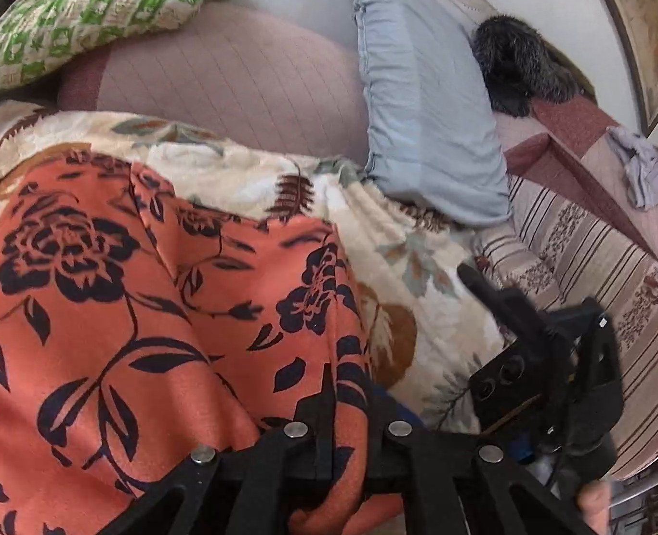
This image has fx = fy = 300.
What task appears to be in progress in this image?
Handling floral fabric
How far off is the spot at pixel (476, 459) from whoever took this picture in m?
Around 0.056 metres
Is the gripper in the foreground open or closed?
The gripper appears to be closed on the fabric.
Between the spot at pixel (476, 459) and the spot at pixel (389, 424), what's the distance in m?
Around 0.028 metres
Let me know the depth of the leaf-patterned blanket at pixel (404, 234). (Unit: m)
Around 0.381 metres
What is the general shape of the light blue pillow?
The light blue pillow is roughly rectangular.
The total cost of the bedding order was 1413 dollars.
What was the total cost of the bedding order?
The total cost of the bedding order was 1413 dollars.
